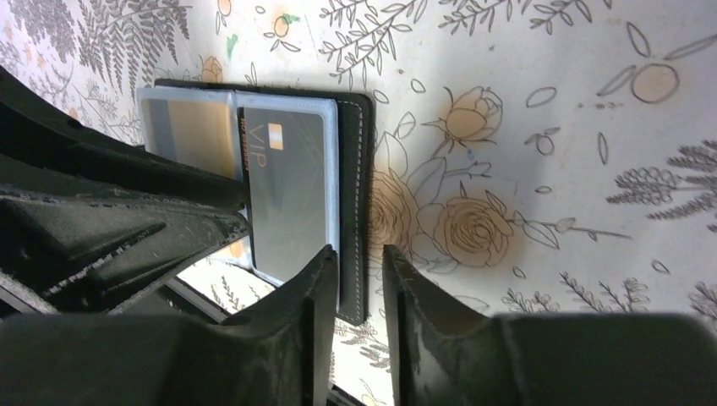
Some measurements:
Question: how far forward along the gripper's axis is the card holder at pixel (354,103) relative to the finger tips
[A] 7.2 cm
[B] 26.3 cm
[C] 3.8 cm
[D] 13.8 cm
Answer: C

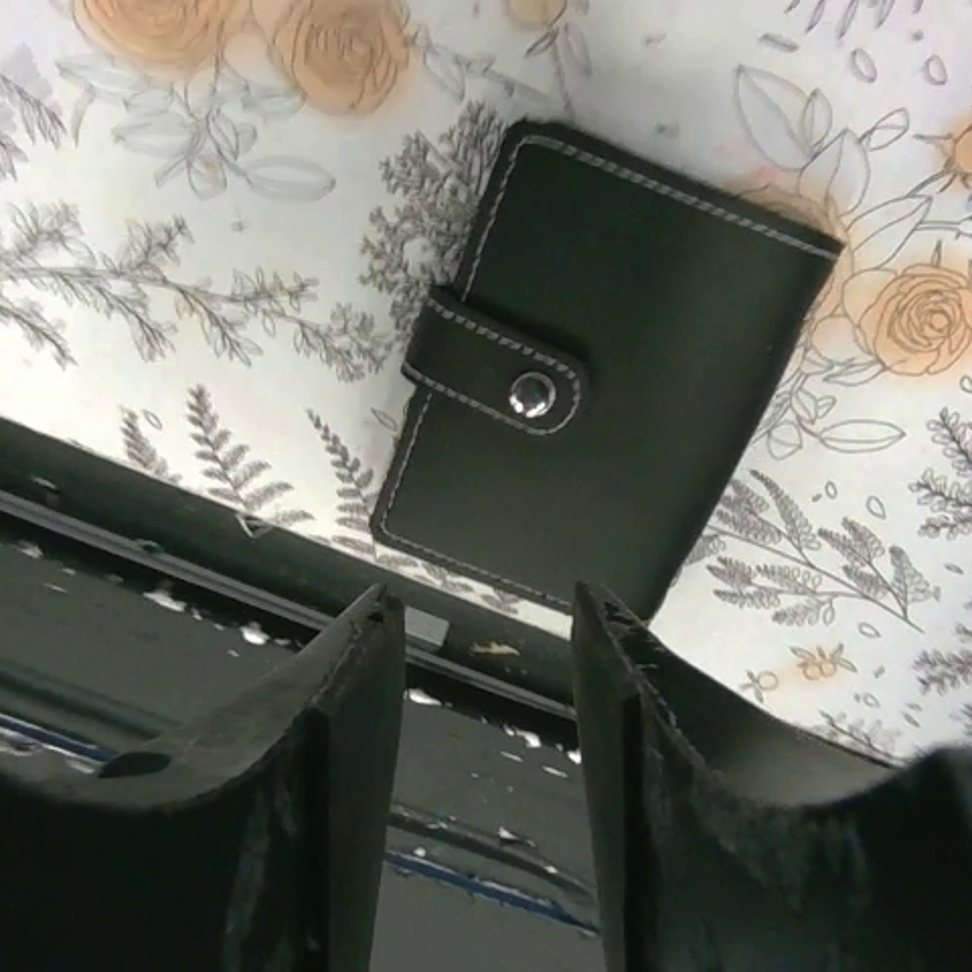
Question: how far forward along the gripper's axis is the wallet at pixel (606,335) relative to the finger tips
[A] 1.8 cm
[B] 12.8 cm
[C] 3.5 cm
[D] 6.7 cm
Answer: D

